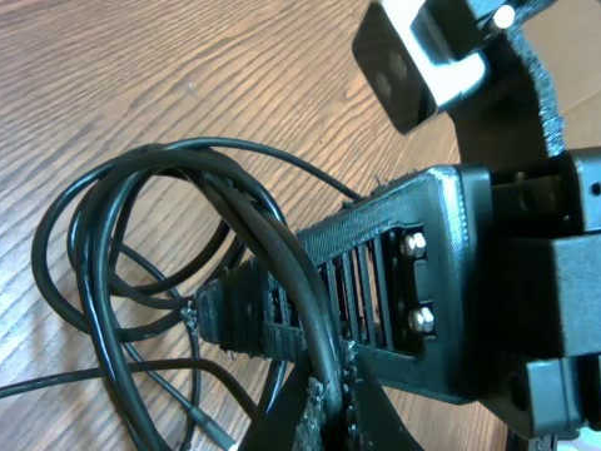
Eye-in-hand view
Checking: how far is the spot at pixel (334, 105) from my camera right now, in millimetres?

455mm

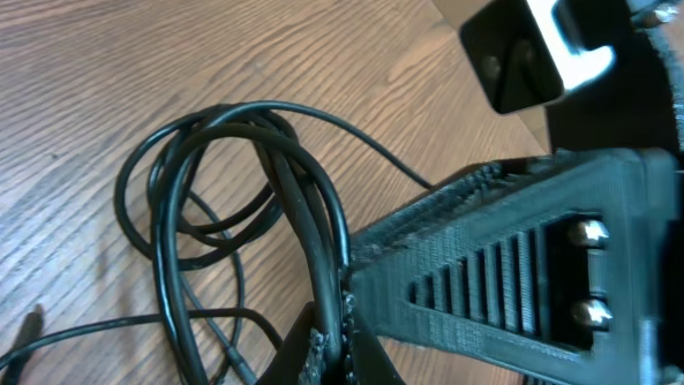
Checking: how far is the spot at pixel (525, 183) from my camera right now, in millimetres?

100mm

